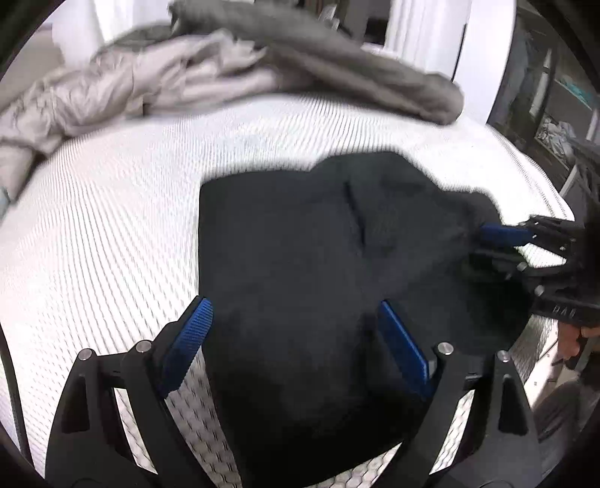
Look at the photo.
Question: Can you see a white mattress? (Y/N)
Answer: Y

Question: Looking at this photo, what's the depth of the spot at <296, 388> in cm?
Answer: It's about 11.6 cm away.

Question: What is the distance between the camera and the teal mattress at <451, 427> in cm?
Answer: This image doesn't seem to have a teal mattress in it.

